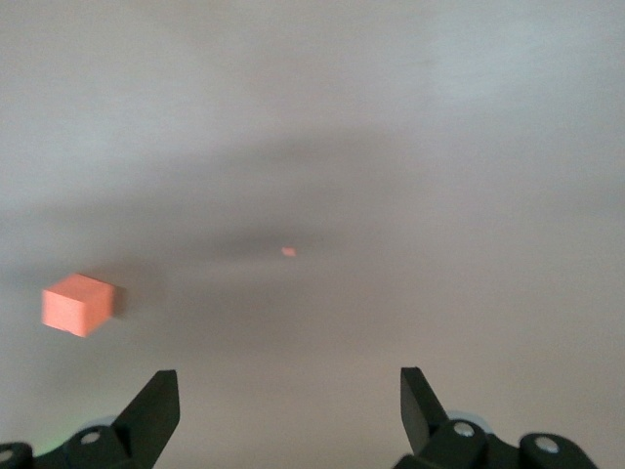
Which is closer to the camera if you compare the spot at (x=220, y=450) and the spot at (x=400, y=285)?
the spot at (x=400, y=285)
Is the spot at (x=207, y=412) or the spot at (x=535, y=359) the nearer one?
the spot at (x=535, y=359)
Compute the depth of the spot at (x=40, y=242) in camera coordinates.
about 59.0 cm
